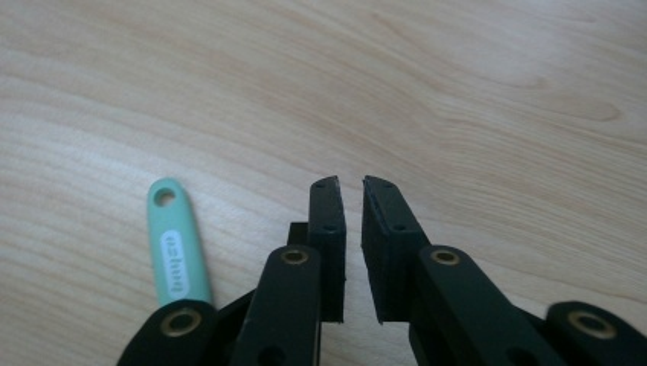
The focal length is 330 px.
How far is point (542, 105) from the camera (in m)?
0.17
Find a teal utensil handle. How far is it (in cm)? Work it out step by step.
Pixel: (176, 250)
Edge pixels: (150, 247), (199, 238)
Size in pixels = sqrt((199 - 150)**2 + (247 - 238)**2) = 50 px
Actual size ~ 1.7 cm
Distance = focal length * actual size / size in pixels = 330 * 1.7 / 50 = 11.2 cm
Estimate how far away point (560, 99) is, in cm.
17.2
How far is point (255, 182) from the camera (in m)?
0.14
